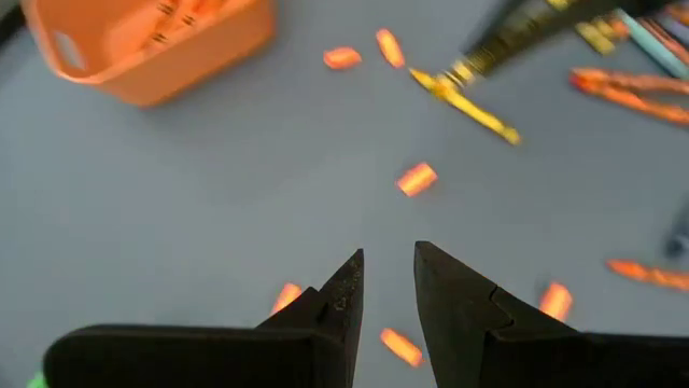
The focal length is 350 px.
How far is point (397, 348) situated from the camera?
22.4 centimetres

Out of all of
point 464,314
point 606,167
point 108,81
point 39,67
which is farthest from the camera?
point 39,67

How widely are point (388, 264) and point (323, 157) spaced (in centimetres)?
9.0

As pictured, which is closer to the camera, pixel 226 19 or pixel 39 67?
pixel 226 19

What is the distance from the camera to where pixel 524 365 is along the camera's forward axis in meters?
0.048

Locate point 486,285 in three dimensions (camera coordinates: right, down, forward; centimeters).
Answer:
(3.0, 1.9, 7.6)

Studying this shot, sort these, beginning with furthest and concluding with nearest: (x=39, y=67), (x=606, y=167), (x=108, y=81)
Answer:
(x=39, y=67) > (x=606, y=167) > (x=108, y=81)

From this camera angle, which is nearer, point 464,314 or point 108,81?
point 464,314

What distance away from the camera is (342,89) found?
10.59 inches

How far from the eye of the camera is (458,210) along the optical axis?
9.69 inches

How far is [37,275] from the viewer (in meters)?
0.257

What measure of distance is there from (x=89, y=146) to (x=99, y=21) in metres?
0.101

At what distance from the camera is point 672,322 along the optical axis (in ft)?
0.733

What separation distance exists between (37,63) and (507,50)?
1.195ft

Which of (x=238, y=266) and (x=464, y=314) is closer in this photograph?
(x=464, y=314)

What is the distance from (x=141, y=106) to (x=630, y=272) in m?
0.372

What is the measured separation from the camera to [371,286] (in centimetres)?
24.0

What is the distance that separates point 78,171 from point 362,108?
0.228 meters

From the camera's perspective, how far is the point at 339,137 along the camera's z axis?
26.2cm

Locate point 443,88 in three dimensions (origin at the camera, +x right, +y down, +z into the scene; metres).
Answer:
(0.072, -0.081, 0.261)

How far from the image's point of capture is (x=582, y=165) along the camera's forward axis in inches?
9.70

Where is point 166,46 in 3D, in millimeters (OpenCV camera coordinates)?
(-115, -96, 220)

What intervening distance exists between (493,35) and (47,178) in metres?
0.329
